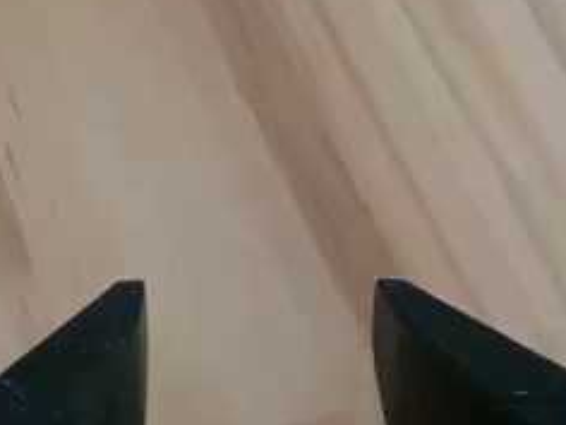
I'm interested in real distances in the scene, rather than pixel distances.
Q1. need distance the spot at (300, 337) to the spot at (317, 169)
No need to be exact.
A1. About 7 cm

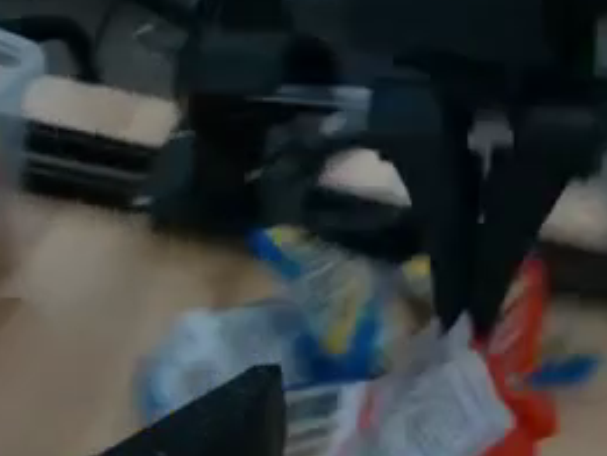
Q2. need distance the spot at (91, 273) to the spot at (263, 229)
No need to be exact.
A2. About 13 cm

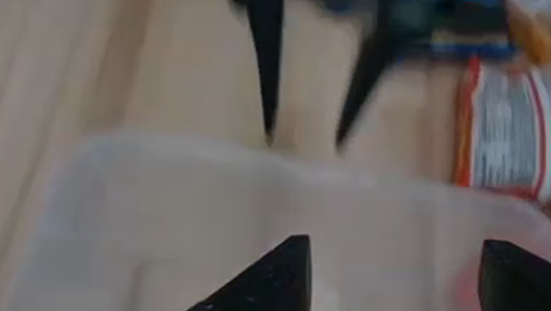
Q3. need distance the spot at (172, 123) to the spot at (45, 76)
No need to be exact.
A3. About 10 cm

